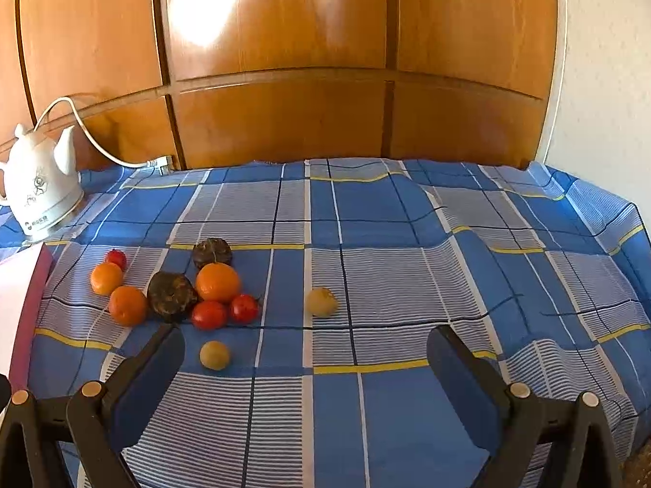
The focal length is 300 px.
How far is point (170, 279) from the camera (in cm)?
25.8
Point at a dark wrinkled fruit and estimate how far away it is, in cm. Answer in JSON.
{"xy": [173, 296], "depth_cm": 24.9}
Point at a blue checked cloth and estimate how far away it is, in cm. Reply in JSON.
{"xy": [328, 422], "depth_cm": 17.7}
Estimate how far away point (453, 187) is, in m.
0.438
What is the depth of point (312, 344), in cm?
23.5
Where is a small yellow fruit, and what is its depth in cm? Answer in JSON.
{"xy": [213, 355], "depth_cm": 21.0}
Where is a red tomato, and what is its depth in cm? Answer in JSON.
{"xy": [208, 316], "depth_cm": 24.0}
